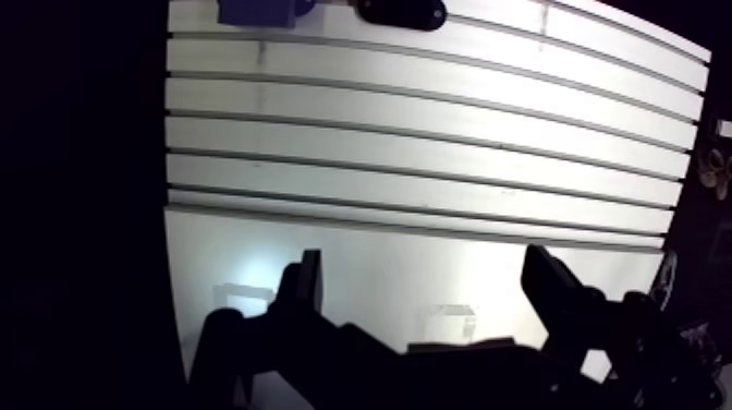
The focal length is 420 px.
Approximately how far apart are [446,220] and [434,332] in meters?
0.18

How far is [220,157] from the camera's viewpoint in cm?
51.8

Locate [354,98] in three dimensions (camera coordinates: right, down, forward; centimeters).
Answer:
(0.5, -13.2, 49.1)

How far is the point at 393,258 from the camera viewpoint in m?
0.56

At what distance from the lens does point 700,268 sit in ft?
5.82

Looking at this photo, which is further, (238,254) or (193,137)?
(238,254)

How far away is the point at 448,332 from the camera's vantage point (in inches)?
24.25

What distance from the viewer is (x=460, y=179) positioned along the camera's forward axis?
1.754 feet

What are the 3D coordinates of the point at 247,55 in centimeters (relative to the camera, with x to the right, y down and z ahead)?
(-12.3, -18.5, 46.8)

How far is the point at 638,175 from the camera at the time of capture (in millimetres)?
529

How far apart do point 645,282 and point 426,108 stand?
49.8cm

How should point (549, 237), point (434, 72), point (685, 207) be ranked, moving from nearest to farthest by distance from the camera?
1. point (434, 72)
2. point (549, 237)
3. point (685, 207)

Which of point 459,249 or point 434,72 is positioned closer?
point 434,72

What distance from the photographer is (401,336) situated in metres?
0.62

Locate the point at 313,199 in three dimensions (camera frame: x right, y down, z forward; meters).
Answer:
(-0.048, -0.013, 0.542)

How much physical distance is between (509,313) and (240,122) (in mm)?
482

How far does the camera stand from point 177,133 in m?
0.50

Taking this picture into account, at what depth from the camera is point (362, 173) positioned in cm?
52.7

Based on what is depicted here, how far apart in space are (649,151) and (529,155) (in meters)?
0.22

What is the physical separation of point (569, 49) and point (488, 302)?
381 mm

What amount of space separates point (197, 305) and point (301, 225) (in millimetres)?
212

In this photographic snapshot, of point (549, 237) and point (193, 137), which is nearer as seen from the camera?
point (193, 137)

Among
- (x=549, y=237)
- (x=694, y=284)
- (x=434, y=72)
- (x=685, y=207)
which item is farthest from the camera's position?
(x=694, y=284)
